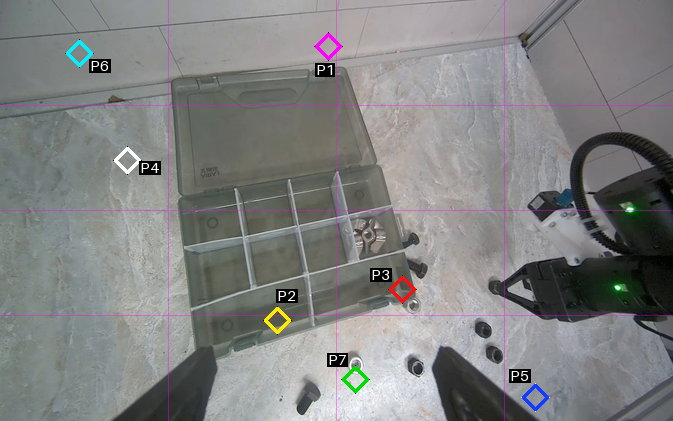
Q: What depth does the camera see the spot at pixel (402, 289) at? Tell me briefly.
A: Looks like 37.3 cm.
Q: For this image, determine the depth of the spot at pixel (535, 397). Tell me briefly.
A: I'd say 39.5 cm.
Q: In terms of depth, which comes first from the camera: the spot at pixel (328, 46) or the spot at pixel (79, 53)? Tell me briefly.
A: The closer one is the spot at pixel (79, 53).
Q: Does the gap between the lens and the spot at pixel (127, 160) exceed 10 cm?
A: yes
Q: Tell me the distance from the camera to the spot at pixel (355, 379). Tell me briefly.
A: I'd estimate 35.2 cm.
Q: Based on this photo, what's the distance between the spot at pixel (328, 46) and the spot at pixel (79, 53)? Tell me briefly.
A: Roughly 37.9 cm.
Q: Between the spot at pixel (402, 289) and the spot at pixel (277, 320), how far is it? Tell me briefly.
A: They're about 19.7 cm apart.
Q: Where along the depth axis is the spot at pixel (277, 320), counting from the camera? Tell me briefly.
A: That's 34.8 cm.
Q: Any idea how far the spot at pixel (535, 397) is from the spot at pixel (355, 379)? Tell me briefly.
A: Looks like 31.9 cm.
